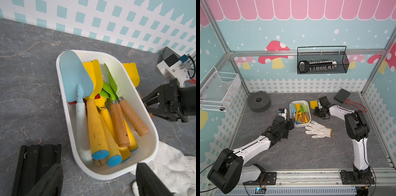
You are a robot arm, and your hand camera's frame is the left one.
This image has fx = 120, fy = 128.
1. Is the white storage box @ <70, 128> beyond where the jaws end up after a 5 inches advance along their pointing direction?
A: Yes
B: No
B: No
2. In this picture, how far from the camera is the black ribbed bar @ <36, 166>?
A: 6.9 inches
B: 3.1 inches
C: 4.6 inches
A: 6.9 inches
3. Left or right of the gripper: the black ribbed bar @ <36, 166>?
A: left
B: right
A: left
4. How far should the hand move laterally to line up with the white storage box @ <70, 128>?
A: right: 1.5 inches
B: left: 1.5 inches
B: left: 1.5 inches
